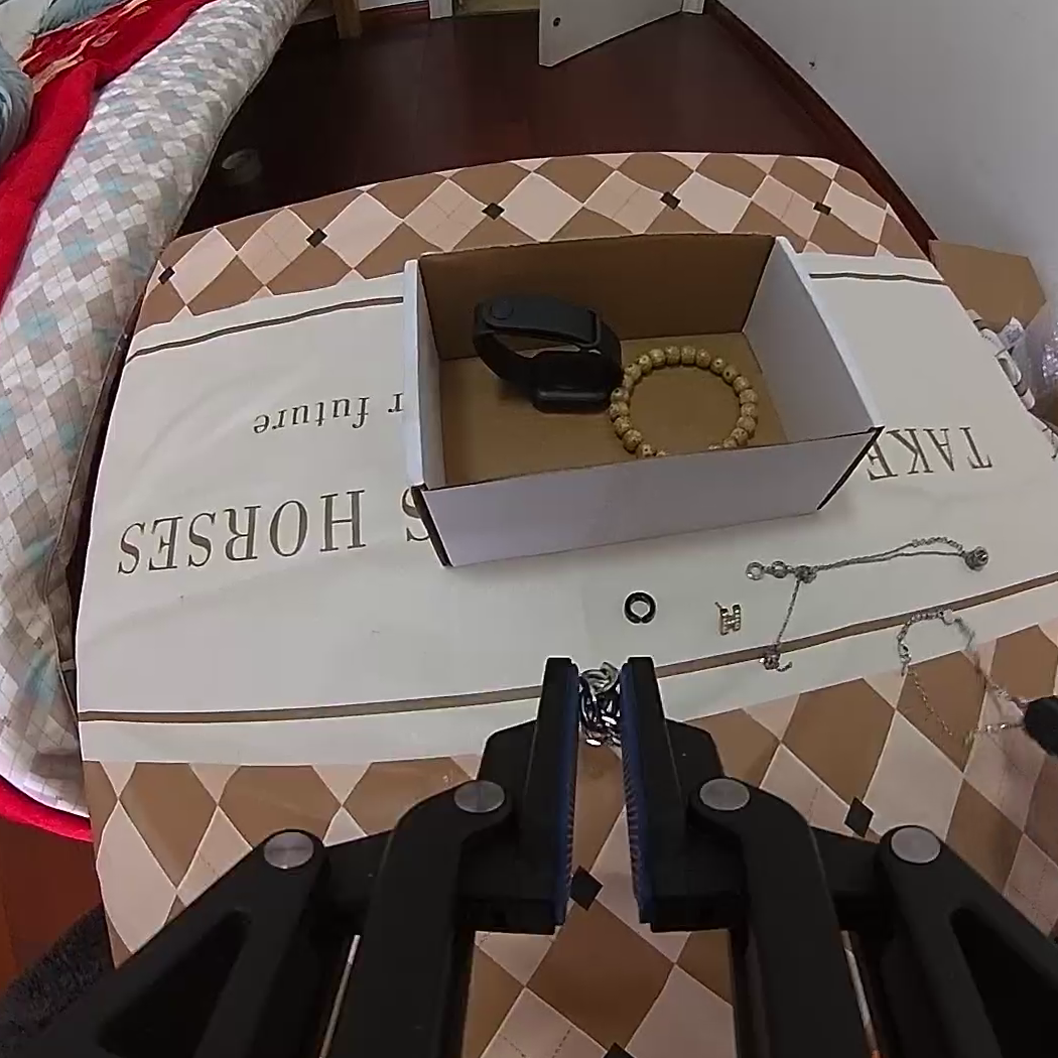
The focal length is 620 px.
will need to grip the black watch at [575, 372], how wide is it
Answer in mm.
About 67 mm.
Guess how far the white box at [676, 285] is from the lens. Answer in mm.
Somewhere near 297 mm.
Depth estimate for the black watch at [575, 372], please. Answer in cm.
That's 28.4 cm.
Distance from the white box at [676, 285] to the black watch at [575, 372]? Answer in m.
~0.071 m
